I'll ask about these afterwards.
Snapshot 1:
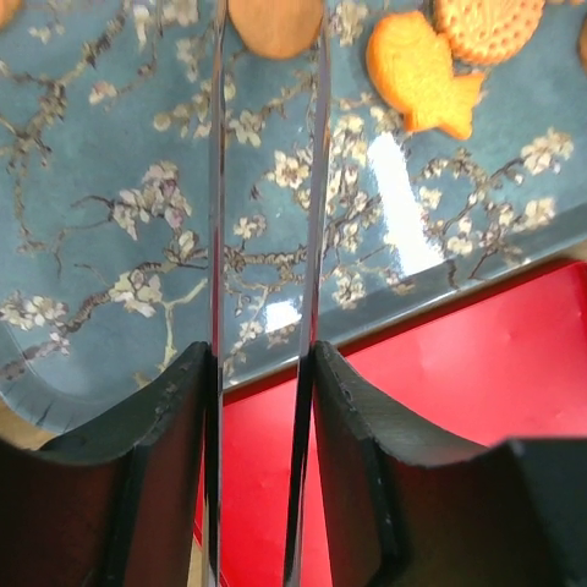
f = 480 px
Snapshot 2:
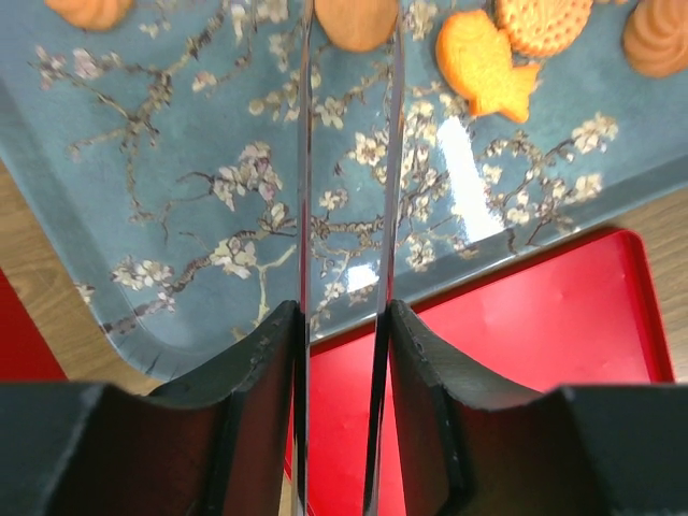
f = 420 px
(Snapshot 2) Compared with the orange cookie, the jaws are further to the left in the image.
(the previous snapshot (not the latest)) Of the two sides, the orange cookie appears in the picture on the right.
